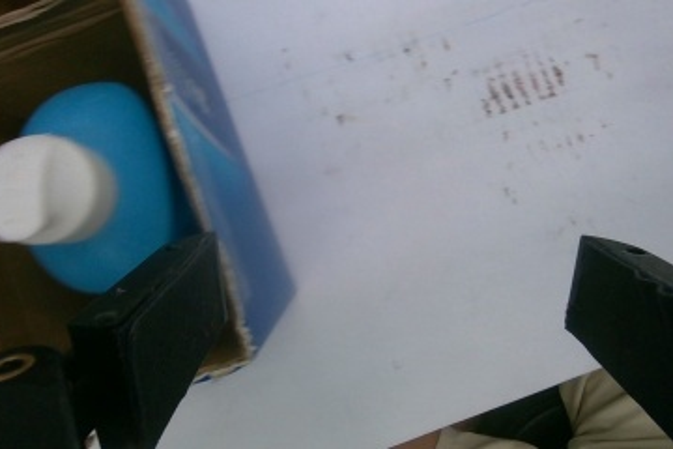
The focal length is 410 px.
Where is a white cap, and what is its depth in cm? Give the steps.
Location: (45, 188)
Edges: (45, 135), (45, 242)
Size in pixels = 242 - 135 = 107 px
Physical size ≈ 3.4 cm
Depth = focal length × physical size / size in pixels = 410 × 3.4 / 107 = 13.0 cm
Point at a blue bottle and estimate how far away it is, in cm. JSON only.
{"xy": [111, 188], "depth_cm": 14.6}
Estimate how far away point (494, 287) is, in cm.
32.8
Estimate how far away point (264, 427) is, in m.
0.319
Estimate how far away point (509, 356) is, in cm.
32.9
